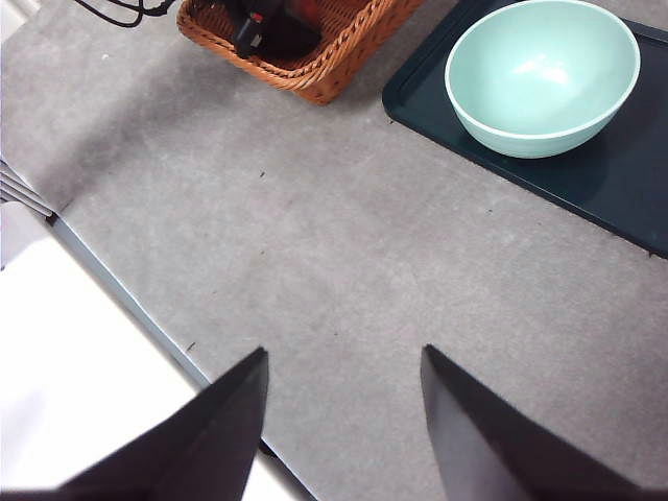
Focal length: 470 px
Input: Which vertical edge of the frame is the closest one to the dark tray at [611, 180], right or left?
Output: right
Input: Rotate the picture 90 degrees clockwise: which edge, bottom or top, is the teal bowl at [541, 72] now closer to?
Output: bottom
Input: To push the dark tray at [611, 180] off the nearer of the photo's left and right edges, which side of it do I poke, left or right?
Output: left
